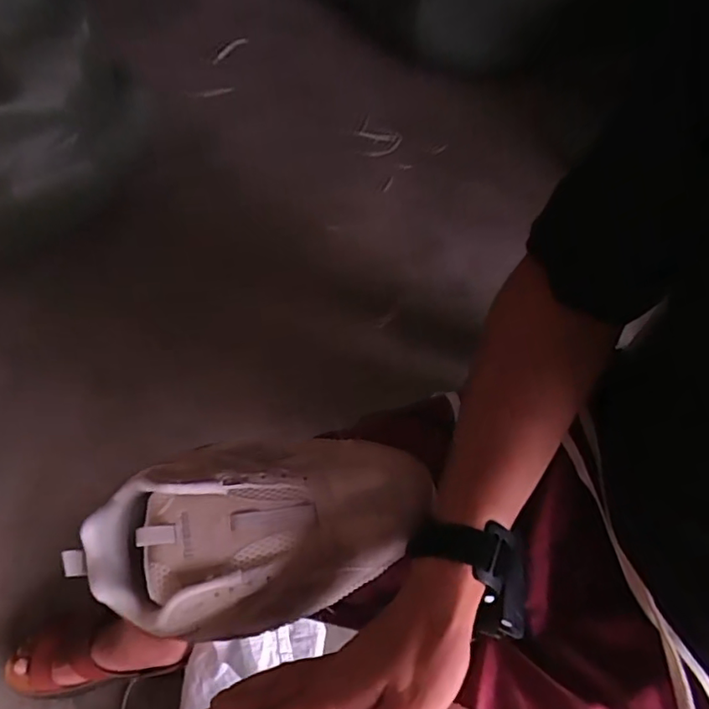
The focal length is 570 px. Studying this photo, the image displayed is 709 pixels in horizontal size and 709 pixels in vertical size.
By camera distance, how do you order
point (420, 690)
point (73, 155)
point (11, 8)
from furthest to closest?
point (73, 155) → point (11, 8) → point (420, 690)

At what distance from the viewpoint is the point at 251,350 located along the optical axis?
103.6 cm

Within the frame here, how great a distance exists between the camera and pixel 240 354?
1052 mm

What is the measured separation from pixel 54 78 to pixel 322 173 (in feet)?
1.726

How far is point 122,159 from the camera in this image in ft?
3.534

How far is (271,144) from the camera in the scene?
1.264m

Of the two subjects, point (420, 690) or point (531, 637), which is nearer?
point (420, 690)

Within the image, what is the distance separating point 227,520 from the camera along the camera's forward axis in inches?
14.48

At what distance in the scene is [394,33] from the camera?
118.1cm

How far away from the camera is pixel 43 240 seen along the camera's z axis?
40.77 inches

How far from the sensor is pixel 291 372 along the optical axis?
0.993 meters

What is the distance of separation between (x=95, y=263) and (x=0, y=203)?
0.196m

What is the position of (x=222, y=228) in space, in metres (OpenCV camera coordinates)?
(-0.281, -0.259, 1.236)

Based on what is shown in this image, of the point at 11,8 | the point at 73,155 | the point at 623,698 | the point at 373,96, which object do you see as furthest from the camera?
the point at 373,96

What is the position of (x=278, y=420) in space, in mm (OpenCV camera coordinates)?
(-129, 113, 948)

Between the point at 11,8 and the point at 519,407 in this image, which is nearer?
the point at 519,407

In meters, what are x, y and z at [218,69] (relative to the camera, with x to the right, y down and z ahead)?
(-0.345, -0.698, 1.517)

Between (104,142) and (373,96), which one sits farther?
(373,96)

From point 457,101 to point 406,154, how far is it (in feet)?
0.539

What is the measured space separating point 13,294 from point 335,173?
0.688 meters

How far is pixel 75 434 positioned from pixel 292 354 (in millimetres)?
420

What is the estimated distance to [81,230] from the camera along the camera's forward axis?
1.070 m

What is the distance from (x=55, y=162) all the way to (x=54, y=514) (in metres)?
0.585
